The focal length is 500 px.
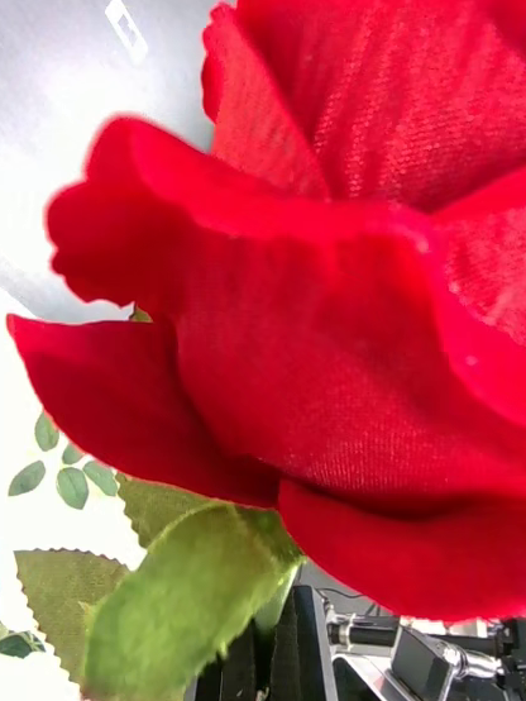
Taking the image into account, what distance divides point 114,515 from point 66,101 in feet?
5.099

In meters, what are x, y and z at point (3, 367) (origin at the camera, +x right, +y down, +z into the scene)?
(-0.252, 0.017, 0.479)

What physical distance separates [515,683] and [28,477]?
2.578ft

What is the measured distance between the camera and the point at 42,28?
1.587 metres

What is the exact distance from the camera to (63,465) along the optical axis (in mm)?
528

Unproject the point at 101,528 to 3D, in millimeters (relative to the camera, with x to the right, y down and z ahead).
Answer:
(-186, 206, 570)

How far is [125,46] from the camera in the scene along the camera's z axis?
1.982 m

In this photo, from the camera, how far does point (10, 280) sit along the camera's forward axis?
1.391 m

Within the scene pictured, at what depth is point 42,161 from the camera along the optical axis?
153.5 centimetres

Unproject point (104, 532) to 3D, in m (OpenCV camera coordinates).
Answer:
(-0.185, 0.211, 0.574)

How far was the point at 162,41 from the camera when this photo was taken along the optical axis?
2.234 meters

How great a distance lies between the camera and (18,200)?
1438 mm

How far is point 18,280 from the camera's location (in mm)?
1416

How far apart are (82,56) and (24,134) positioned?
48.1cm

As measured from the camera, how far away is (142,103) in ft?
6.719
